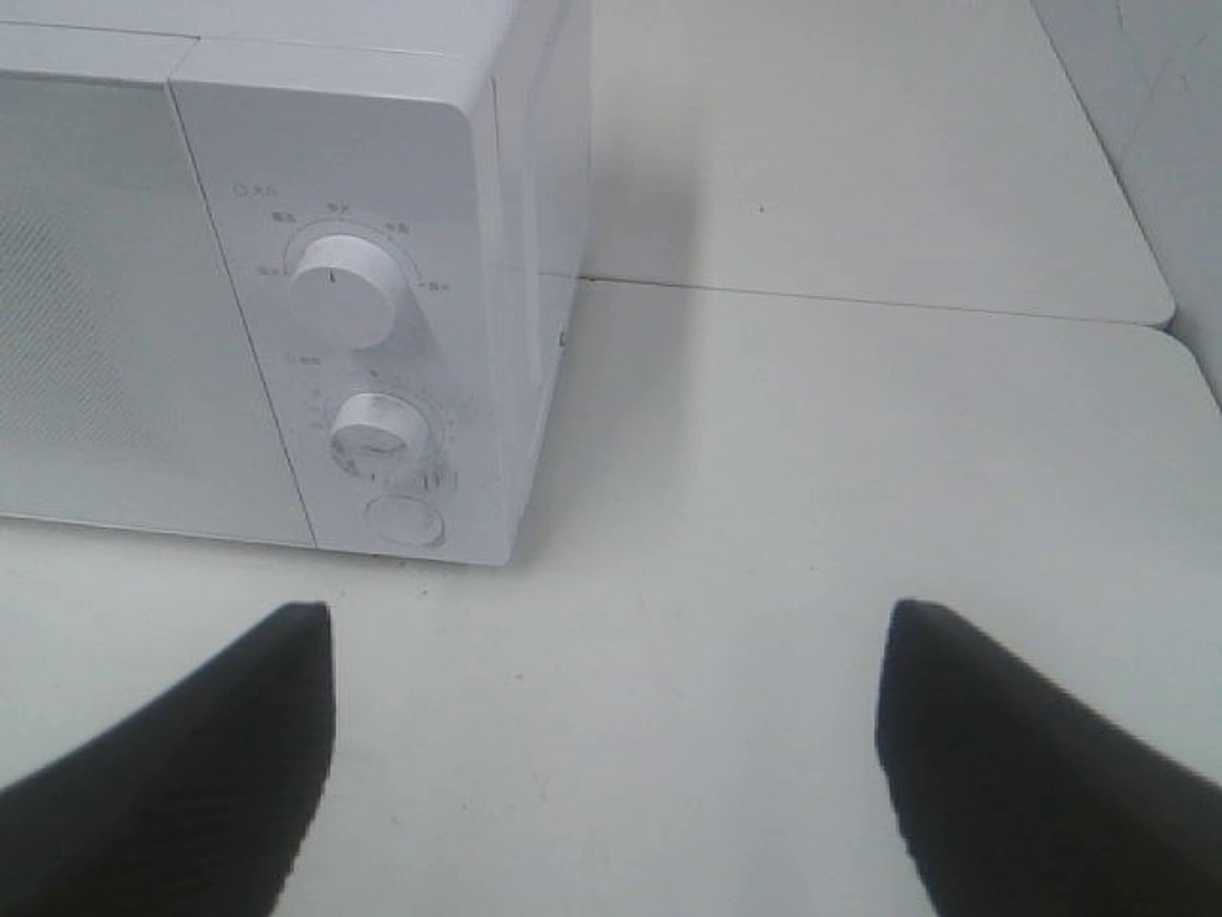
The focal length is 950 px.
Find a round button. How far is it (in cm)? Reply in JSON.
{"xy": [350, 291], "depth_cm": 31.8}
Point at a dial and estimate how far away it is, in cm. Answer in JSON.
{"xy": [379, 430], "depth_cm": 36.6}
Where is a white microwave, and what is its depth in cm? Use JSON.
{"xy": [294, 220], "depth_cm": 32.1}
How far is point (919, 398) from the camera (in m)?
0.56
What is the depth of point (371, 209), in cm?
31.4
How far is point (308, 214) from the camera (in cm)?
31.8
